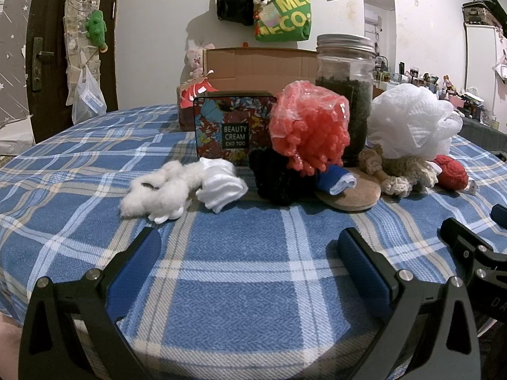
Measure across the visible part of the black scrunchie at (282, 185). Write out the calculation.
Physical size ~ 4.5 cm
Opposite edges: (249, 160), (302, 196)
Apparent size = sqrt((302 - 249)**2 + (196 - 160)**2) = 64 px
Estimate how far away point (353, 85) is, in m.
0.16
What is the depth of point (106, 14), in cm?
91.3
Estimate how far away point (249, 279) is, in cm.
9.0
